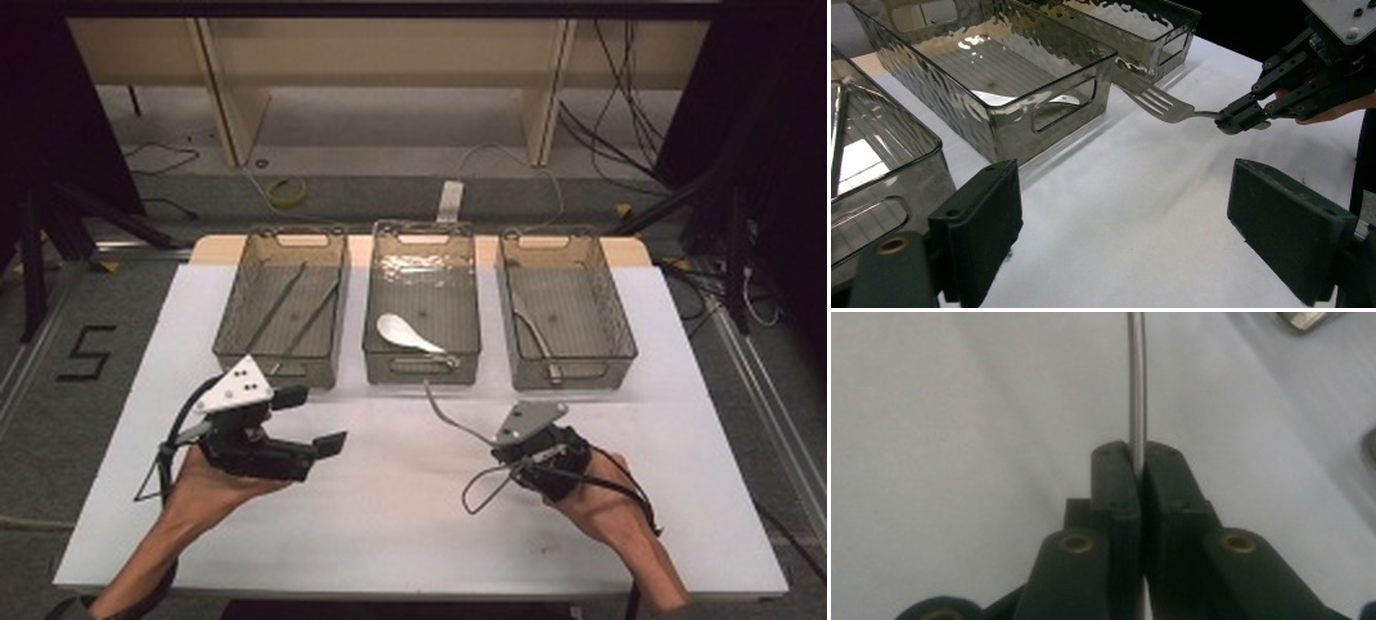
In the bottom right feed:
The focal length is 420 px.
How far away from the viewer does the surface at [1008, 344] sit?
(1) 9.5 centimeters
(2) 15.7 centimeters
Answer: 2
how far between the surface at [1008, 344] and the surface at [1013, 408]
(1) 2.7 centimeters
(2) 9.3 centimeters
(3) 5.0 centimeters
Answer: 1
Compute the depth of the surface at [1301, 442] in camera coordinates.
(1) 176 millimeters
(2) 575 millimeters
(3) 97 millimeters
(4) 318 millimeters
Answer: 1
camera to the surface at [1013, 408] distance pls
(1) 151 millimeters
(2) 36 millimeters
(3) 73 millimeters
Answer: 1
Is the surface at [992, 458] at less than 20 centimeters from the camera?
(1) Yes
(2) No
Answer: 1
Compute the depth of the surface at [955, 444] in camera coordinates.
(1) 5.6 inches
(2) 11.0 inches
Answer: 1
